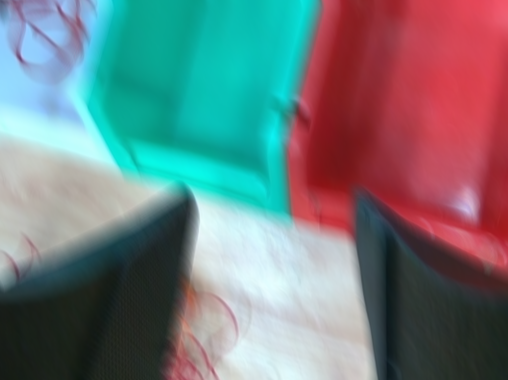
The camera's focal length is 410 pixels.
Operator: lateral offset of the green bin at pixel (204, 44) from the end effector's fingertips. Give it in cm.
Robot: Left: 5.8 cm
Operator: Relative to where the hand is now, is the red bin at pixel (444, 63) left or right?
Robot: Right
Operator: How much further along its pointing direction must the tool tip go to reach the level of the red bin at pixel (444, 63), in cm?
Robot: 12.3 cm
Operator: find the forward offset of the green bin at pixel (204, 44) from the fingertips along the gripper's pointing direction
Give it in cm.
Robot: 16.9 cm
